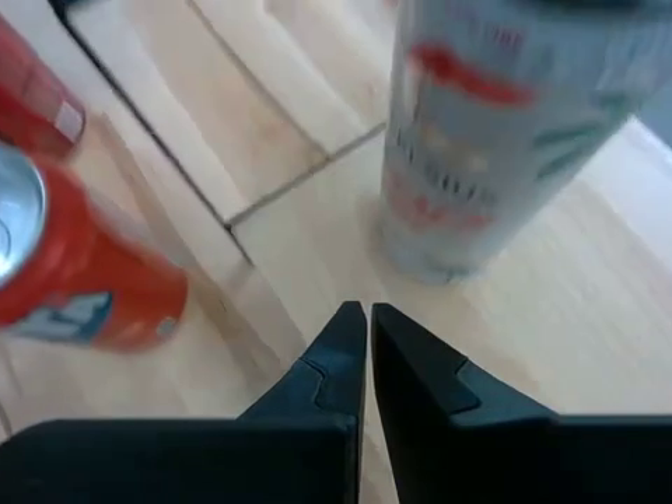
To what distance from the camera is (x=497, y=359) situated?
197 millimetres

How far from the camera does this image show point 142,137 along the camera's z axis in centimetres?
29.2

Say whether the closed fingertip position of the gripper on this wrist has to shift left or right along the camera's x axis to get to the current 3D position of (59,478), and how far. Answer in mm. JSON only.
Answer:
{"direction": "left", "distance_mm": 31}

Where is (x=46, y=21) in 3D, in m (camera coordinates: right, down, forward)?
(-0.210, -0.167, 0.325)

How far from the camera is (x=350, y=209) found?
22.1cm

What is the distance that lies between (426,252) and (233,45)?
0.730ft

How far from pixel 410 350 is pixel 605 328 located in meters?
0.16

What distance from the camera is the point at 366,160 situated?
0.23 m

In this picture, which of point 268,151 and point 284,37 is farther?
point 284,37

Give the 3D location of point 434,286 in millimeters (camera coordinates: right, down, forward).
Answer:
(45, 16, 207)

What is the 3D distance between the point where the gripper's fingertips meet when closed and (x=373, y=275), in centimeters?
10.2

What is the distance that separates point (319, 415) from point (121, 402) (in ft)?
0.74

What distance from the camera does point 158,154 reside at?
288mm

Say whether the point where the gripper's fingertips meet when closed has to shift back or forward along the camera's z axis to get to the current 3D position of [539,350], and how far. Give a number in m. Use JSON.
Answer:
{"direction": "forward", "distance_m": 0.088}

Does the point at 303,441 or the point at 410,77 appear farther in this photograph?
the point at 410,77

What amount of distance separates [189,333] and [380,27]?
0.23 metres

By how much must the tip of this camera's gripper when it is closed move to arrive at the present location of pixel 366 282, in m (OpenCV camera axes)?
(0.004, -0.004, 0.101)

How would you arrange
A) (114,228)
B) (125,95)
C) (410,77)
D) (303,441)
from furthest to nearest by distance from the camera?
1. (125,95)
2. (114,228)
3. (410,77)
4. (303,441)

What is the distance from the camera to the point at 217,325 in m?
0.25

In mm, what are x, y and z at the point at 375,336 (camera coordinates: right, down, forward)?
(8, 17, 92)

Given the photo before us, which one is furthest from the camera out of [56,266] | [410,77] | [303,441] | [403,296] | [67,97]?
[67,97]

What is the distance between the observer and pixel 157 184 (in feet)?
0.92

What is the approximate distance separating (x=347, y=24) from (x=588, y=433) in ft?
1.07

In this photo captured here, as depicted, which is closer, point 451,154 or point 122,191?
point 451,154

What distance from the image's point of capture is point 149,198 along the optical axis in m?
0.28

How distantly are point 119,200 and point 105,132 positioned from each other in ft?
0.17

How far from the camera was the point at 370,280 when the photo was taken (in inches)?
8.27
